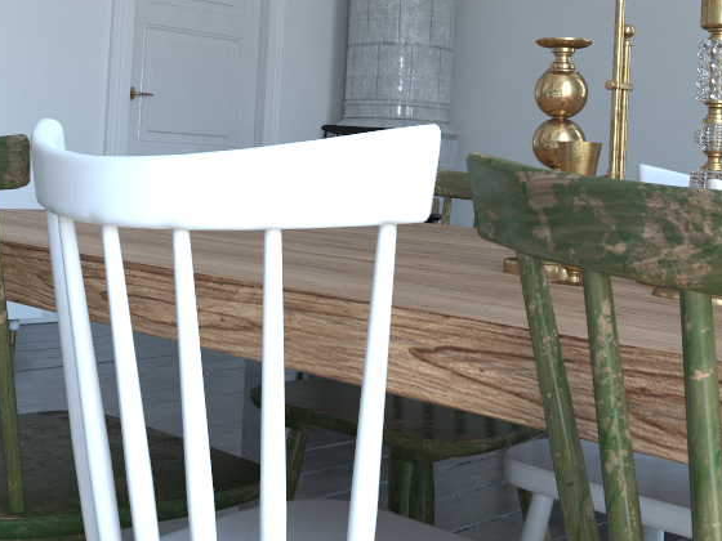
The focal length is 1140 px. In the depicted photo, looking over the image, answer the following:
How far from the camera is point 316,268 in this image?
42.6 inches

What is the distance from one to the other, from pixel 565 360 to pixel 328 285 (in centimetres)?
25

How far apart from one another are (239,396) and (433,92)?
9.32 feet

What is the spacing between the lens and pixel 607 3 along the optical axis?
5.98 m

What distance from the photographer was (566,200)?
62 centimetres

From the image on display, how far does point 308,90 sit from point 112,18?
1.43 meters

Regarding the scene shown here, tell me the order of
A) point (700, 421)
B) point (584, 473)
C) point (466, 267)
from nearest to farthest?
point (700, 421), point (584, 473), point (466, 267)

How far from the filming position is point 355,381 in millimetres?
839

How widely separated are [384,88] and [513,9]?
2.88 ft

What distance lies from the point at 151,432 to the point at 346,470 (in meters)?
1.62

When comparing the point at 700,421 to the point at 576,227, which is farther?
the point at 576,227

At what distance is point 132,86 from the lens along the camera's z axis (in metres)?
5.62

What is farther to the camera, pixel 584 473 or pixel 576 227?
pixel 584 473

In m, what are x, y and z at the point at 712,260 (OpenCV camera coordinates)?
(0.16, -0.01, 0.55)

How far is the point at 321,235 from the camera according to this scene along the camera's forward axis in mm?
1655

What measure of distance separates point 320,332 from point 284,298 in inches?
1.8

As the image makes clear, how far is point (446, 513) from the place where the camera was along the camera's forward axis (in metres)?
2.83

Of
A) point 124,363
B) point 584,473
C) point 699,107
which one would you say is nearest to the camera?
point 584,473

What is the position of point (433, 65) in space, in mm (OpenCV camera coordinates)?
(408, -1145, 6290)

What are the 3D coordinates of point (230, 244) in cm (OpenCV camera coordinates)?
(-16, -3, 136)

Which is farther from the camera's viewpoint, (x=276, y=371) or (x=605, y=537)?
(x=605, y=537)

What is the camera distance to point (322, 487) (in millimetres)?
2951

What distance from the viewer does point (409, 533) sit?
1.21 meters
